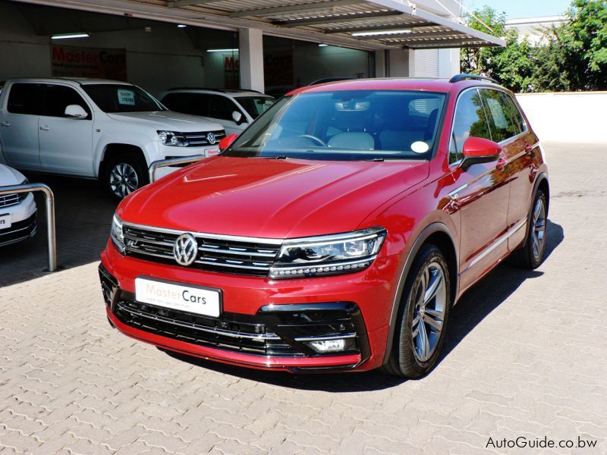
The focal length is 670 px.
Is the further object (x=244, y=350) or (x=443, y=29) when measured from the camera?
(x=443, y=29)

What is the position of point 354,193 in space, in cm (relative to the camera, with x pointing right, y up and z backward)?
(28, 18, -364)

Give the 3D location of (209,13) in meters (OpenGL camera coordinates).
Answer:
(-1.85, 4.22, -13.14)

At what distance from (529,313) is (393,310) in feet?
7.09

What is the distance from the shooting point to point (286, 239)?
10.9ft

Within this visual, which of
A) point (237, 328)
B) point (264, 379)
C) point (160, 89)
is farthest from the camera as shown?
point (160, 89)

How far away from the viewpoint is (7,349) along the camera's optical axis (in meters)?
4.62

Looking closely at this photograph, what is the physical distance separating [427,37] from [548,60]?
595 inches

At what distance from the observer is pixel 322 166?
4.21m

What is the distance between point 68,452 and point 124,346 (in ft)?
4.54

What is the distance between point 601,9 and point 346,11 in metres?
20.7

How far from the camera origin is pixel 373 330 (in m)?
3.41

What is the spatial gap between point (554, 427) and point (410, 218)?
130 centimetres

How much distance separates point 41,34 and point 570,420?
21.0 m

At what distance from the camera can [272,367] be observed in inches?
133

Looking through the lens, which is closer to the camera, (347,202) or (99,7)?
(347,202)

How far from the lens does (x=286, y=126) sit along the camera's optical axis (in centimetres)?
507

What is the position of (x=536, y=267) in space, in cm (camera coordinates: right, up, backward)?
(231, -39, -661)

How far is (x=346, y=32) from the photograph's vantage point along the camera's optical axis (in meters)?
16.8

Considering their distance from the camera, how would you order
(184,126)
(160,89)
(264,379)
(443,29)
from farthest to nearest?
(160,89) → (443,29) → (184,126) → (264,379)

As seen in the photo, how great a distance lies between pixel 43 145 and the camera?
10922 mm

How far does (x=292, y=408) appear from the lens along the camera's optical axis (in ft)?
12.0

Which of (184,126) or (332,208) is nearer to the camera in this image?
(332,208)
